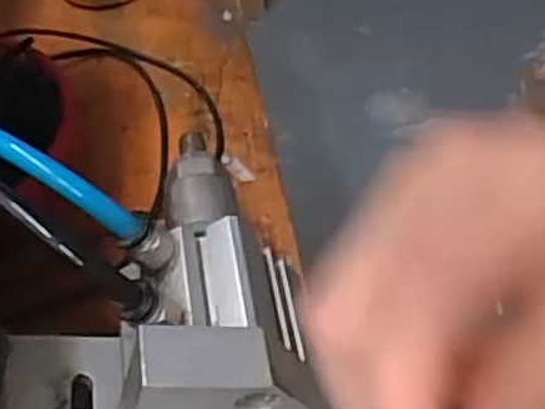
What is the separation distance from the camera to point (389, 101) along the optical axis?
1478 millimetres

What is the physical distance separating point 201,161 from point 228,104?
0.412 ft

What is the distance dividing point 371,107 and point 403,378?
134.7 cm

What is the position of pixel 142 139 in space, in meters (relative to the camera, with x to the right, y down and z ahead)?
(-0.071, -0.036, 0.428)

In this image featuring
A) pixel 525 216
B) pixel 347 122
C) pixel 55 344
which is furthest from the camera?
pixel 347 122

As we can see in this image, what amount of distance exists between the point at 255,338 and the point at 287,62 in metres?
1.320

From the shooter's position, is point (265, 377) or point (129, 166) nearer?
point (265, 377)

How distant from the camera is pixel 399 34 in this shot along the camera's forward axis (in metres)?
1.662

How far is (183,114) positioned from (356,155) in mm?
1063

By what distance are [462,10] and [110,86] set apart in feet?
4.902

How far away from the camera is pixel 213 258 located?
26.6cm

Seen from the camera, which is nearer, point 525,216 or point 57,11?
point 525,216

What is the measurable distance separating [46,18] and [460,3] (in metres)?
1.447

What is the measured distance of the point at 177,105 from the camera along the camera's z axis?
1.438 ft

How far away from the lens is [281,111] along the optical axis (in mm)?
1478

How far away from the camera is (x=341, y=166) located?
147.0 cm

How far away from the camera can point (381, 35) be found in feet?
5.358

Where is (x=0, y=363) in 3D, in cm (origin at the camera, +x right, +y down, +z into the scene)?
(-9.8, 5.7, 28.1)

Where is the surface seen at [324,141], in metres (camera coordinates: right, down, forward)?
(0.094, -0.116, 1.458)

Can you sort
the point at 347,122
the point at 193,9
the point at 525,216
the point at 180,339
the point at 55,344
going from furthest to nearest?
the point at 347,122 > the point at 193,9 > the point at 55,344 > the point at 180,339 > the point at 525,216

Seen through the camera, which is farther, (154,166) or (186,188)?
(154,166)

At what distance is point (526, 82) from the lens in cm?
80.8

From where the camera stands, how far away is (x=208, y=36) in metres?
0.478
